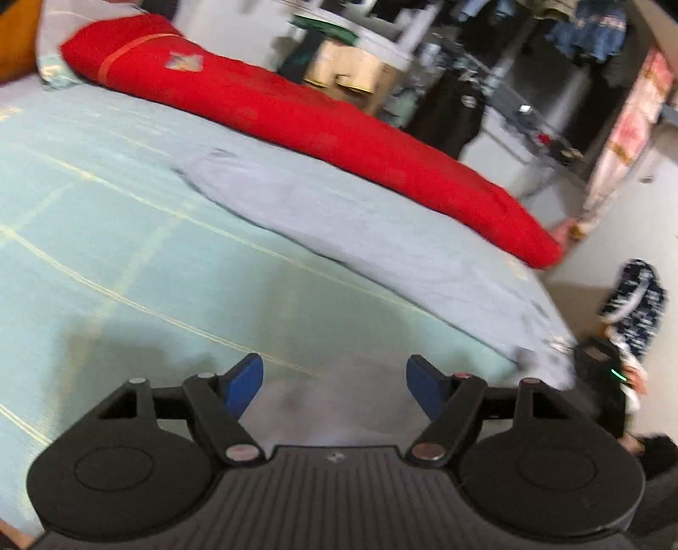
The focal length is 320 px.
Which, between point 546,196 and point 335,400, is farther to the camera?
point 546,196

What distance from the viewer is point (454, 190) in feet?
2.708

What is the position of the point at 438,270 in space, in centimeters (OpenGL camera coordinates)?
(18.2, 2.4, -54.6)

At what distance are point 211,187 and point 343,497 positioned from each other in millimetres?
430

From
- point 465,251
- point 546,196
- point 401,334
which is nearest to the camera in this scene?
point 401,334

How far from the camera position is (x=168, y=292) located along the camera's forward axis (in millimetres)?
257

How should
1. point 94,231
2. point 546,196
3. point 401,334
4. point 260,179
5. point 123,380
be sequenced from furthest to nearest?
point 546,196, point 260,179, point 401,334, point 94,231, point 123,380

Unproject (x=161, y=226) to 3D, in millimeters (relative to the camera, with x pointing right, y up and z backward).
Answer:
(-197, 64, -307)

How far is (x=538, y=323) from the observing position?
59.7 centimetres

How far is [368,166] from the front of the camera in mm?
729

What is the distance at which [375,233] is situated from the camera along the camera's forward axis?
53.1 centimetres

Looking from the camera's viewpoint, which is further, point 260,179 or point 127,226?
point 260,179

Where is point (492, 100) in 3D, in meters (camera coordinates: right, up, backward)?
(1.316, 1.556, -2.091)

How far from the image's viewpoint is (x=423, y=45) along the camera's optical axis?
1.842 metres

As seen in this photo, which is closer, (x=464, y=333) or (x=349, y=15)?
(x=464, y=333)

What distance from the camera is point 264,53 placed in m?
1.880

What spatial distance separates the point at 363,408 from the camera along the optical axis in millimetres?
268

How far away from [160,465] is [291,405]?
20.0cm

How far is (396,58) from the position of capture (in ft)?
6.489

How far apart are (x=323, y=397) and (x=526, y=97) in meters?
3.019

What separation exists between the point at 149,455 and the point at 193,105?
767mm

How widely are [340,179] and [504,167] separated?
2523 mm

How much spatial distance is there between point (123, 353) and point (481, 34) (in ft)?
9.710
